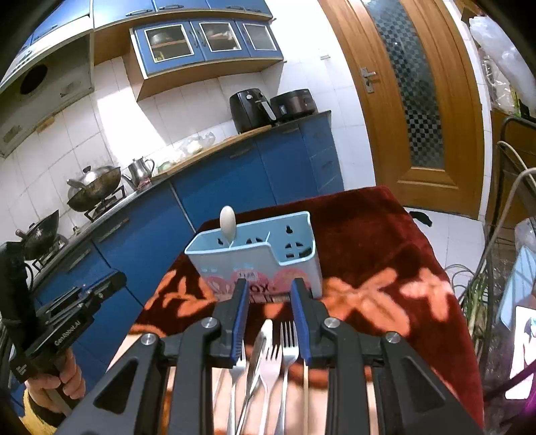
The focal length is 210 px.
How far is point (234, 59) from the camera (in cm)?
93.7
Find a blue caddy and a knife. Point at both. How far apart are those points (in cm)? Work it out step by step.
Blue caddy: at (255, 264), depth ≈ 26.7 cm
Knife: at (260, 344), depth ≈ 23.8 cm
Offset across the image ≈ 10.4 cm
Depth offset = 26.7 - 23.8 = 2.9 cm
Straight-line distance = √(offset across the image² + depth offset²) = √(10.4² + 2.9²) = 10.8 cm
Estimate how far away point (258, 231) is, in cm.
31.6
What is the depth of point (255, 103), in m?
1.08
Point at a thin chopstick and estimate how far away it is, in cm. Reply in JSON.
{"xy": [305, 377], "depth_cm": 18.3}
